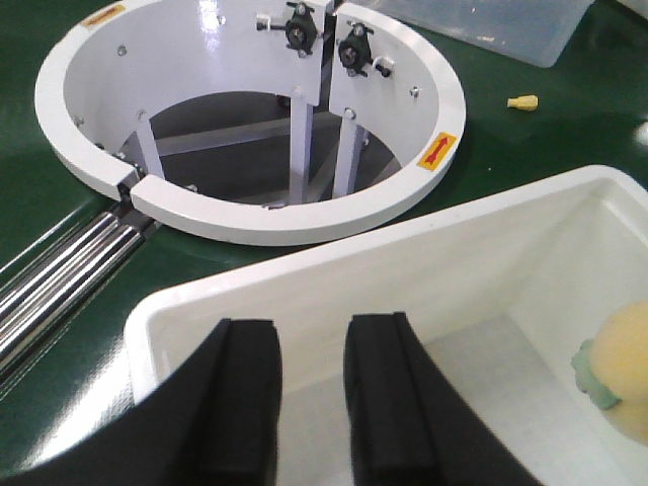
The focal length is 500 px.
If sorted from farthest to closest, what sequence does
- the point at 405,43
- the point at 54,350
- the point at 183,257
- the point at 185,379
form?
the point at 405,43 > the point at 183,257 > the point at 54,350 > the point at 185,379

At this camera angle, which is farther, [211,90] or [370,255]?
[211,90]

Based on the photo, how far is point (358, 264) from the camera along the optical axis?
0.334m

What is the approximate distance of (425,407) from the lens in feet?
0.276

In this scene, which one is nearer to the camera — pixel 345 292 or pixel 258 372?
pixel 258 372

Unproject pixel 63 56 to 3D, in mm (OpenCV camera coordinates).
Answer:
(-392, -263, 809)

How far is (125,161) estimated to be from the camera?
67.0 centimetres

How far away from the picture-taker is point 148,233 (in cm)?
64.0

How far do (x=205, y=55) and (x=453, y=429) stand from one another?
1.043 metres

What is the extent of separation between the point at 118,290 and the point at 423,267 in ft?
1.219

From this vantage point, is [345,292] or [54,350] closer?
[345,292]

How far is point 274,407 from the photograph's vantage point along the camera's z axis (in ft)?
0.307

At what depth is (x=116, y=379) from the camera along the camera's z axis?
1.665 feet

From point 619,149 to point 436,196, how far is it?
31.8 cm

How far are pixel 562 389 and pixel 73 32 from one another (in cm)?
88.3

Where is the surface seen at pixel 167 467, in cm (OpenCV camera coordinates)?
(-1.8, 3.2, 6.5)

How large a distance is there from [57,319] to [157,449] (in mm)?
558

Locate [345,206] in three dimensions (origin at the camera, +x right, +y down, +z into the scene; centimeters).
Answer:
(4.6, -1.8, 61.7)

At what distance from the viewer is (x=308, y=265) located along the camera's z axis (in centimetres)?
31.0

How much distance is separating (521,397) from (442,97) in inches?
17.86

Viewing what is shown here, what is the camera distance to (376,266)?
0.347 metres

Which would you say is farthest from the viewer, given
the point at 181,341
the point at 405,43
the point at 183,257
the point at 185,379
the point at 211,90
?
the point at 211,90

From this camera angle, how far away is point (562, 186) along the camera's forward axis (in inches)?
14.71
